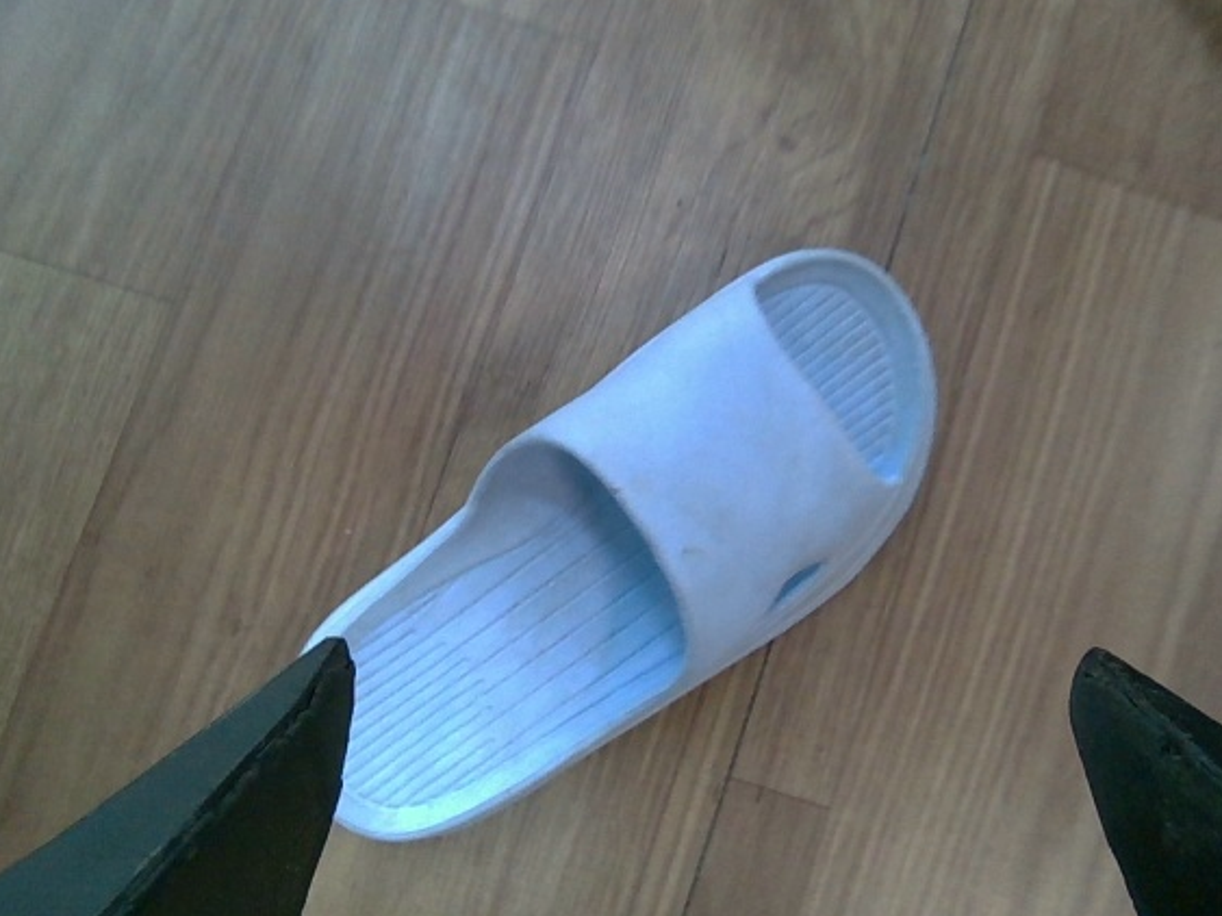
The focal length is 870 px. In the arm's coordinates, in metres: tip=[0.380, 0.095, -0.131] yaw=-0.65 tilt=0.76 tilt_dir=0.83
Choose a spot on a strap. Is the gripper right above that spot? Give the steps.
Strap: at (686, 469)
Spot straight below the gripper: (615, 678)
Offset right in the picture ≈ 0.015 m
Offset up in the picture ≈ 0.055 m
Picture right, in the arm's axes = (cos(yaw), sin(yaw)) = (cos(-0.65), sin(-0.65)) = (0.796, -0.605)
Picture up, in the arm's axes = (-sin(yaw), cos(yaw)) = (0.605, 0.796)
Move = offset right · picture right + offset up · picture up = 0.015 · (0.796, -0.605) + 0.055 · (0.605, 0.796) = (0.045, 0.035) m
New position = tip + move = (0.380, 0.095) + (0.045, 0.035) = (0.425, 0.130) m
Length of the move = √(0.045² + 0.035²) = 0.057 m
Lined up (within 0.02 m)? 0.057 ≥ 0.02, so no
